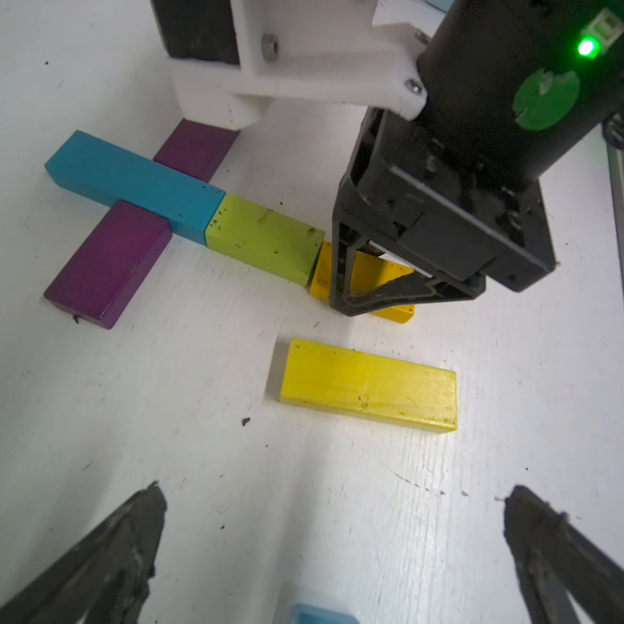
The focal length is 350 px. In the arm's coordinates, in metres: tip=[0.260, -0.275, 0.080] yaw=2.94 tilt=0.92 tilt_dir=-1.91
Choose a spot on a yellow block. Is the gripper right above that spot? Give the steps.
Yellow block: at (369, 386)
Going straight down, the gripper lands at: (305, 495)
Gap right in the picture ≈ 0.029 m
Gap up in the picture ≈ 0.046 m
Picture right, in the arm's axes = (cos(yaw), sin(yaw)) = (cos(2.94), sin(2.94)) = (-0.980, 0.200)
Picture up, in the arm's axes = (-sin(yaw), cos(yaw)) = (-0.200, -0.980)
Move = gap right × picture right + gap up × picture up = 0.029 × (-0.980, 0.200) + 0.046 × (-0.200, -0.980) = (-0.038, -0.039) m
New position = tip + move = (0.260, -0.275) + (-0.038, -0.039) = (0.222, -0.314) m
Distance to move = √((-0.038)² + (-0.039)²) = 0.054 m
Lined up (within 0.02 m)? 0.054 ≥ 0.02, so no
